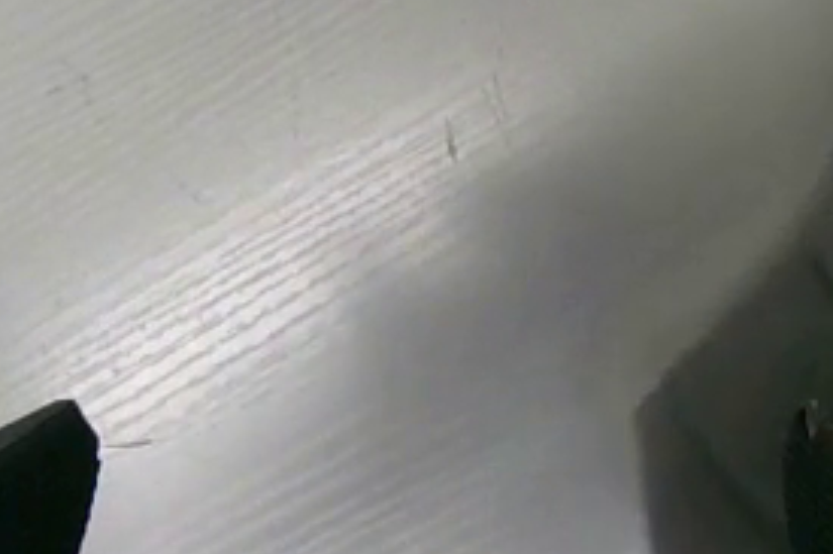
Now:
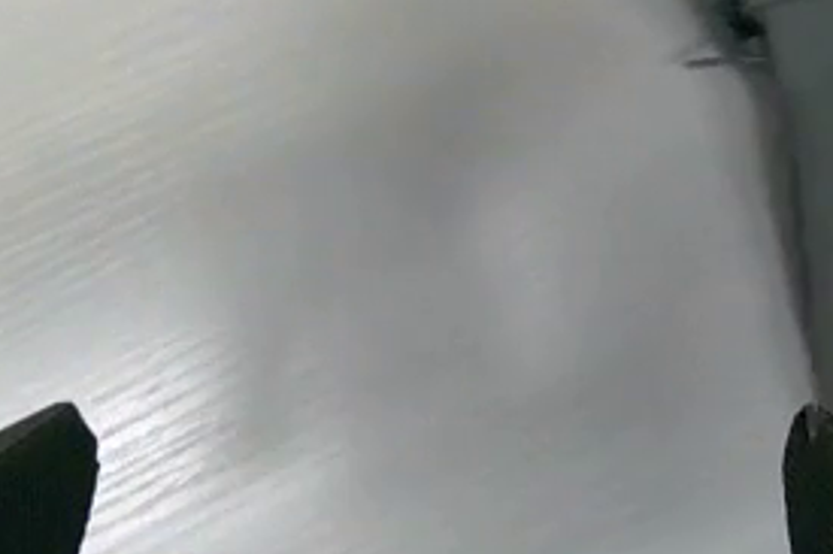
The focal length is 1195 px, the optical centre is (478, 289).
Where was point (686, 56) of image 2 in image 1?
out of view
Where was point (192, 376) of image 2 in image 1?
out of view
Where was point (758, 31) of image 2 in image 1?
out of view
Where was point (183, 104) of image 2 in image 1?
out of view
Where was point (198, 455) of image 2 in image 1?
out of view
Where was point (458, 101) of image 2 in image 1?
out of view
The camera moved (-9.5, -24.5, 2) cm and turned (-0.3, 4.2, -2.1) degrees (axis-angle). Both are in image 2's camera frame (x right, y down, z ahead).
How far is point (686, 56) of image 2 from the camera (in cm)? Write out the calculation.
Match in image 1: out of view, so can't triangulate
Depth by eye ~ 26.8 cm
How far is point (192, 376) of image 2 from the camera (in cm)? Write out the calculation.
Match in image 1: out of view, so can't triangulate
Depth by eye ~ 26.6 cm
